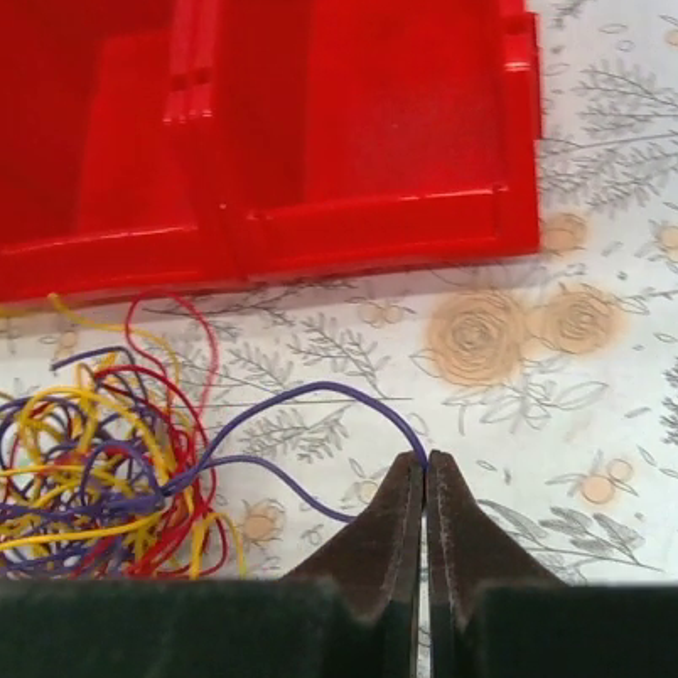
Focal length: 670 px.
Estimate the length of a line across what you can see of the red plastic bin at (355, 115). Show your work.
True span ≈ 12.9 cm
Edge pixels: (171, 125), (538, 125)
Span in the image = 538 - 171 = 367 px
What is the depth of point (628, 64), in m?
0.292
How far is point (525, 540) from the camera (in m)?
0.250
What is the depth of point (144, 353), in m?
0.303
